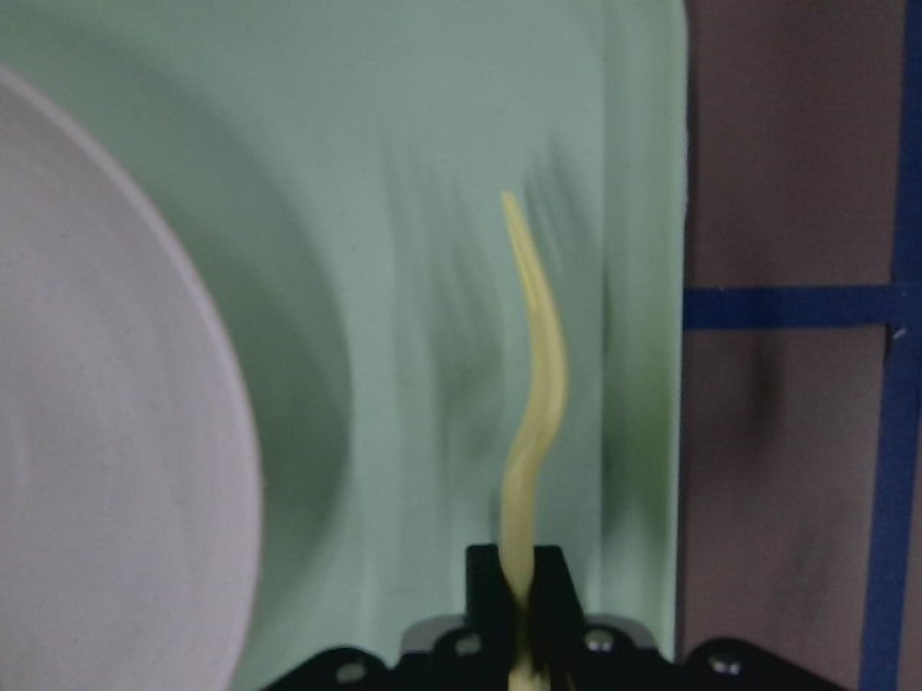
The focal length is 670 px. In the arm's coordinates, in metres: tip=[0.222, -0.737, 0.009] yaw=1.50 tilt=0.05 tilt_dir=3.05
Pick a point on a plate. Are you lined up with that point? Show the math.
Plate: pixel (130, 461)
Spot straight below the gripper: (513, 588)
Error right in the picture ≈ -0.090 m
Error up in the picture ≈ 0.034 m
Picture right, in the arm's axes = (cos(yaw), sin(yaw)) = (cos(1.50), sin(1.50)) = (0.071, 0.997)
Picture up, in the arm's axes = (-sin(yaw), cos(yaw)) = (-0.997, 0.071)
Move = error right · picture right + error up · picture up = -0.090 · (0.071, 0.997) + 0.034 · (-0.997, 0.071) = (-0.040, -0.087) m
New position = tip + move = (0.222, -0.737) + (-0.040, -0.087) = (0.182, -0.824) m
Distance to move = √((-0.040)² + (-0.087)²) = 0.096 m
Lined up (within 0.02 m)? 0.096 ≥ 0.02, so no
